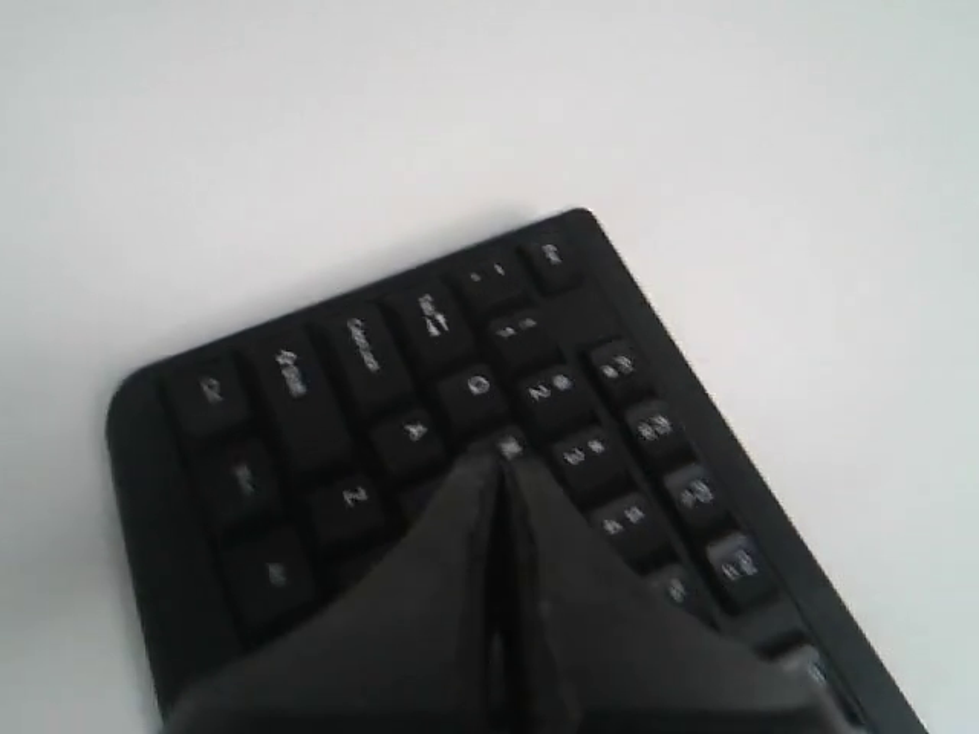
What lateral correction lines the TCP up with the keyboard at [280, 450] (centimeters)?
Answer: 5.1 cm to the left.
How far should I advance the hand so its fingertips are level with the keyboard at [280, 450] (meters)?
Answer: 0.060 m.
